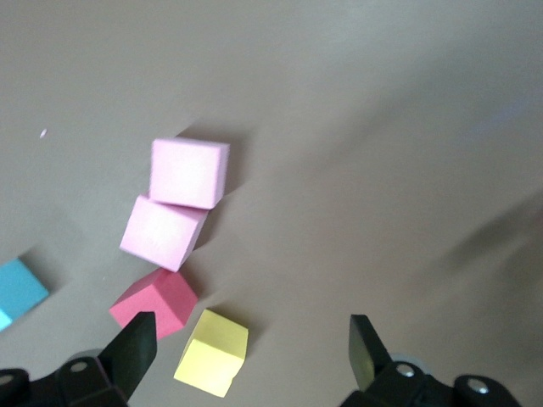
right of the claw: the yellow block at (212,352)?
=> no
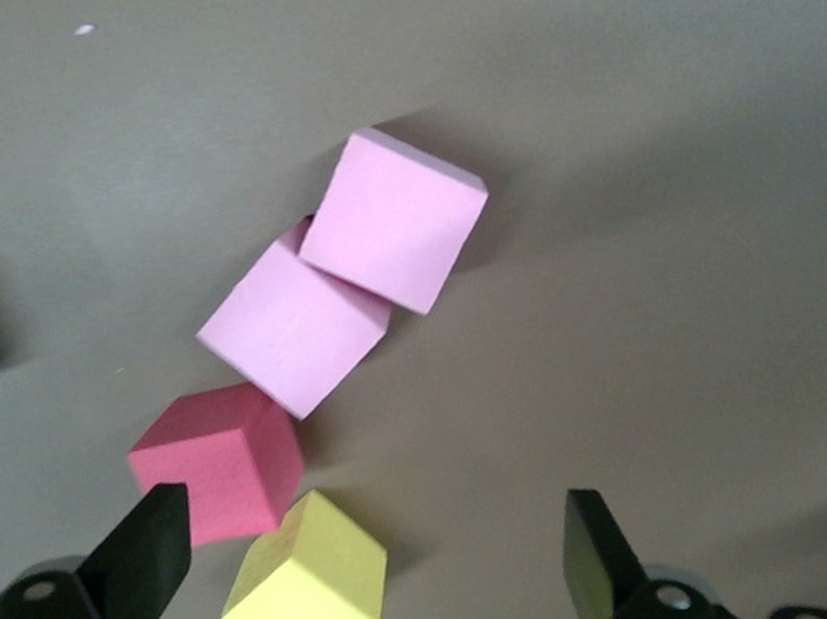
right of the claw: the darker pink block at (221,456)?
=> no
